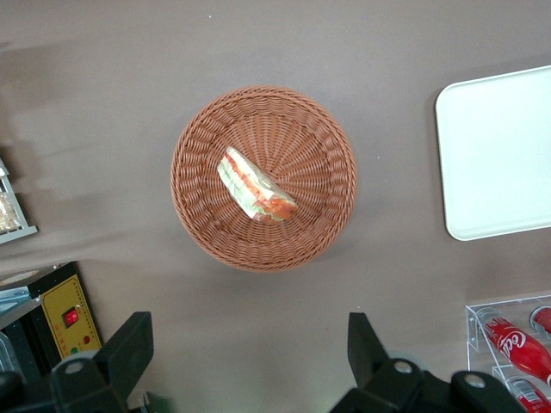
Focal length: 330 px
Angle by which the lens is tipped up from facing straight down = 10 degrees
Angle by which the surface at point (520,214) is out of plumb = 90 degrees
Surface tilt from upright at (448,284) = 90 degrees
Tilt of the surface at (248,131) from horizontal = 5 degrees
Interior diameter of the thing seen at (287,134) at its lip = 27.5 cm
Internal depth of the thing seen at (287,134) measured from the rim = 4.8 cm
